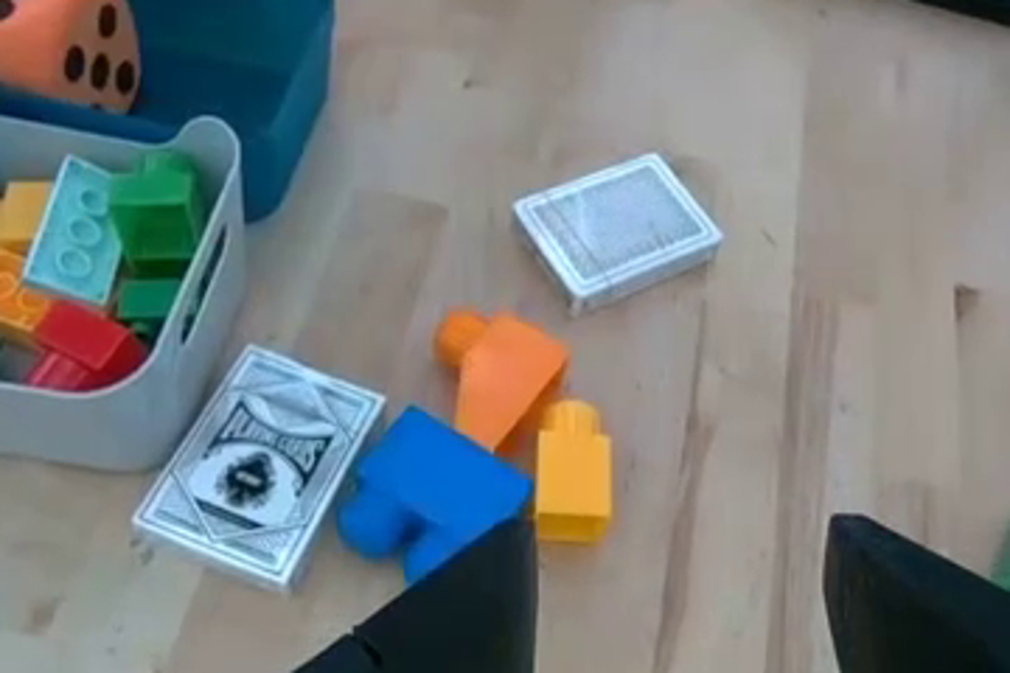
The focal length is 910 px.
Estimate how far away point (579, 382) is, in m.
0.435
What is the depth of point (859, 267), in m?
0.502
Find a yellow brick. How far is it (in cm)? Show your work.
Position in the image: (573, 478)
Opposite edges: (573, 402), (573, 542)
Apparent span = 542 - 402 = 140 px
Physical span ≈ 6.0 cm
Distance from the camera = focal length × physical span / apparent span = 910 × 6.0 / 140 = 39.0 cm
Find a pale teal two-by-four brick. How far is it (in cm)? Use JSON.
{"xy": [74, 253], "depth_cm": 37.5}
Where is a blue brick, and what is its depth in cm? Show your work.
Position in the image: (436, 492)
Opposite edges: (397, 553), (469, 440)
Apparent span = √((469 - 397)² + (553 - 440)²) = 134 px
Physical span ≈ 5.4 cm
Distance from the camera = focal length × physical span / apparent span = 910 × 5.4 / 134 = 36.7 cm
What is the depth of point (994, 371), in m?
0.484
